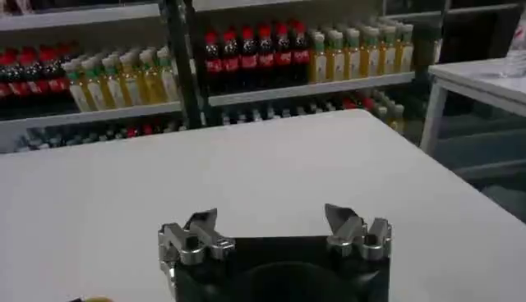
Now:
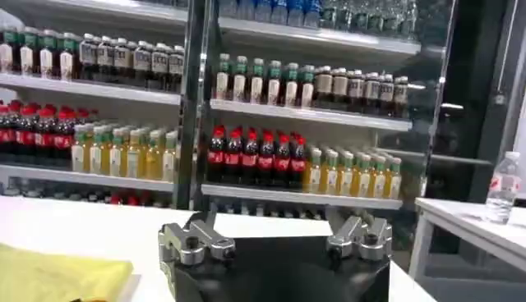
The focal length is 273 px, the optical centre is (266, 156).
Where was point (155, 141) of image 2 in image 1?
[148, 63]
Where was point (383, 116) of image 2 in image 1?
out of view
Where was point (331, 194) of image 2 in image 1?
[340, 79]
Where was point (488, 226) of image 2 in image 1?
[505, 82]
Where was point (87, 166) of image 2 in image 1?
[92, 104]
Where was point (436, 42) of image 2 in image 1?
out of view
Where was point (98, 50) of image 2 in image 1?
out of view
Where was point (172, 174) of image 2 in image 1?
[175, 93]
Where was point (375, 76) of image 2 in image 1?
out of view
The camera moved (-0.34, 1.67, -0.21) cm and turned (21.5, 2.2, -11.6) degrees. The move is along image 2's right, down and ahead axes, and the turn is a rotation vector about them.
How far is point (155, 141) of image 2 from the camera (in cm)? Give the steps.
Match in image 1: (148, 63)
Lens distortion: small
Corrected for the turn = (148, 63) rotated by (-21.5, -2.2, 11.6) degrees = (154, 146)
Parallax in y = 146 - 141 = 5 px, too small to triangulate
Depth by eye: about 112.5 cm
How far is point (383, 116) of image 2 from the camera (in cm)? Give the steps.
Match in image 1: out of view, so can't triangulate
Depth by eye: about 121.5 cm
